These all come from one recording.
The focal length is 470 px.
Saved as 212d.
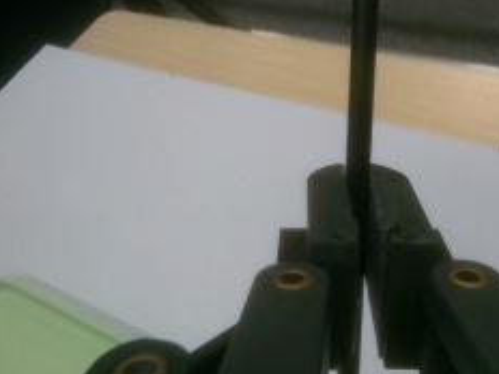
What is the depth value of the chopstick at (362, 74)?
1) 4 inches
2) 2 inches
1
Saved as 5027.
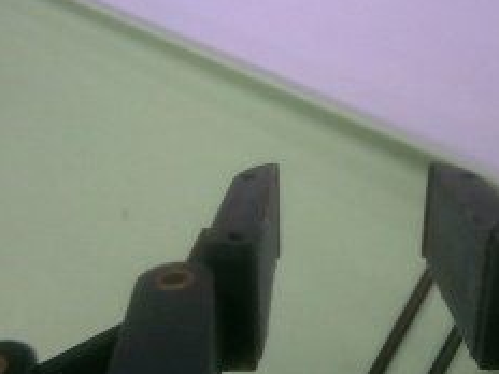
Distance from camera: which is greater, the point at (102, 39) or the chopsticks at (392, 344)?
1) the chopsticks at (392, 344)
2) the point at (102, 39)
2
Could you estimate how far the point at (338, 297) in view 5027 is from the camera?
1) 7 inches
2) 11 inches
1
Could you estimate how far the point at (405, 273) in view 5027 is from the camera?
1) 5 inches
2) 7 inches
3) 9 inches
2
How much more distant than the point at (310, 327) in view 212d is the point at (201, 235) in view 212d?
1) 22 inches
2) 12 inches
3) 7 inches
2
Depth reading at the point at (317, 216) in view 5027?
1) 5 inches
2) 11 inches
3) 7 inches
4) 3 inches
3
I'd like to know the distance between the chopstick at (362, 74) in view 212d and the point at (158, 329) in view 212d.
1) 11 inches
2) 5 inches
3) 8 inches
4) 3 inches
1
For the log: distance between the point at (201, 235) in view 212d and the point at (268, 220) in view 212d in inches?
2 inches
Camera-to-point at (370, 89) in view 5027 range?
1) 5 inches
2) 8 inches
2
